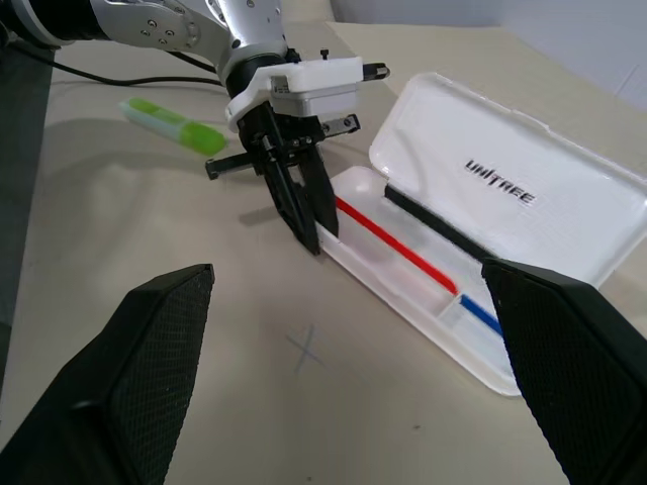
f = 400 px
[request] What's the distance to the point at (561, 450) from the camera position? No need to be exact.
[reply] around 7 cm
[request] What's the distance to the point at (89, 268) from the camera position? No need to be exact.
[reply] around 25 cm
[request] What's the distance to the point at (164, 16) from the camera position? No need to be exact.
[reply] around 25 cm
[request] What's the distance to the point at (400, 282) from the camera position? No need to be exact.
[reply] around 27 cm
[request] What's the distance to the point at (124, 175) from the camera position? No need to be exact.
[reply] around 32 cm
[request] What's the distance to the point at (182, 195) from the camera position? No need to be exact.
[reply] around 31 cm
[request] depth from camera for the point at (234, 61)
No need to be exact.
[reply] around 27 cm
